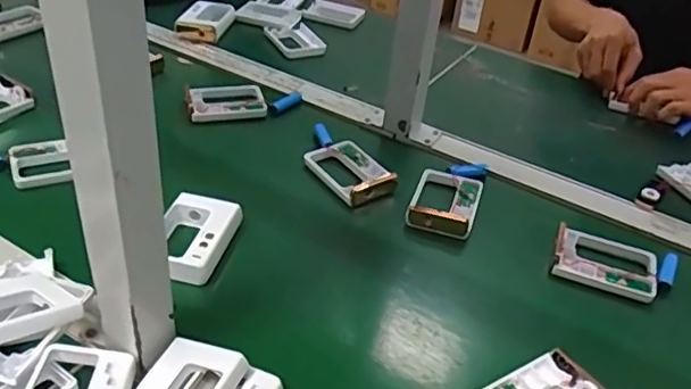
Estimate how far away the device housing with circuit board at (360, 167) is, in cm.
72.4
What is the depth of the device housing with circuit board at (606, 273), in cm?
63.7
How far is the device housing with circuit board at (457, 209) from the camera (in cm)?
69.3
